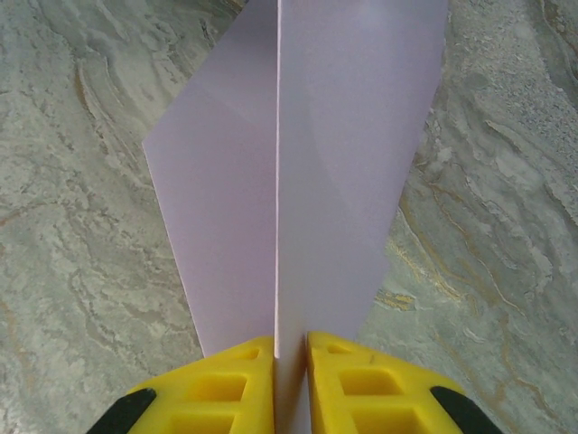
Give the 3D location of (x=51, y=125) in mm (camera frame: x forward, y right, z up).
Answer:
(126, -86, 33)

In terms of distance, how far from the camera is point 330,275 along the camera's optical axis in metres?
0.126

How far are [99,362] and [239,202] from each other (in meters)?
0.066

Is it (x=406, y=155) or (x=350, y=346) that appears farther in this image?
(x=406, y=155)

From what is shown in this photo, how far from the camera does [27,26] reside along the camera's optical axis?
13.7 cm

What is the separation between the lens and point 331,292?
4.88 inches

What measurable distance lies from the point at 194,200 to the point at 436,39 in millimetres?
149

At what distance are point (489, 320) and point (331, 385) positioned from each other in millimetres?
98

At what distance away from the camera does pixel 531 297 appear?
0.141 m

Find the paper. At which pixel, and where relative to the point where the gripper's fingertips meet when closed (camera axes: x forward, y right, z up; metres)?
(352, 163), offset (0.050, 0.024, 0.057)

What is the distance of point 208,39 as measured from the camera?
152 mm

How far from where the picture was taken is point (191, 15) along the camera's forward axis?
0.154 metres

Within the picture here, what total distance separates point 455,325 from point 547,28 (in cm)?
18.7

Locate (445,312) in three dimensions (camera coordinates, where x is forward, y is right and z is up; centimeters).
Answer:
(13.2, 5.8, -3.6)

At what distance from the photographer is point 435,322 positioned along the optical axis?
5.10 inches

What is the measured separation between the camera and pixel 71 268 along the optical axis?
112 millimetres

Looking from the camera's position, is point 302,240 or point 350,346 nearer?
point 350,346
